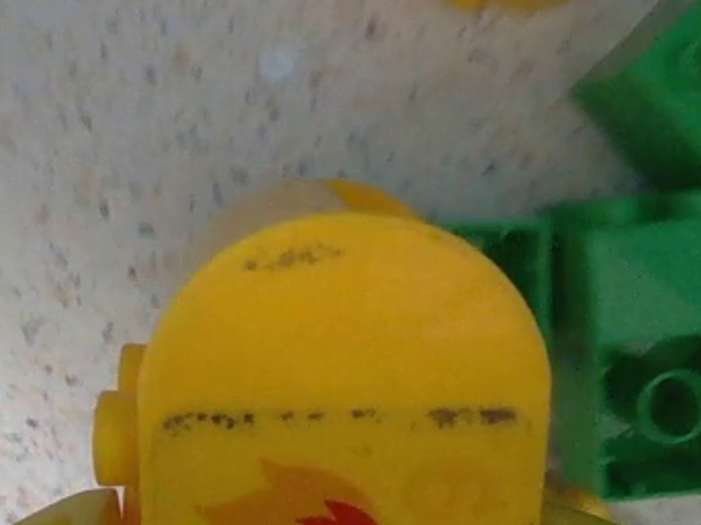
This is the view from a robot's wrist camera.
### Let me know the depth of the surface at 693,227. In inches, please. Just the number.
5.2

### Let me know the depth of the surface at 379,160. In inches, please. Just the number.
6.2

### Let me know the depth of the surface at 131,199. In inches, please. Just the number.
6.0

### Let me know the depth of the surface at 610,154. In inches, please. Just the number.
6.4

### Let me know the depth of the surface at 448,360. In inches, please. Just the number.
3.0

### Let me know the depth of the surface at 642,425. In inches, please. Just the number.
5.7

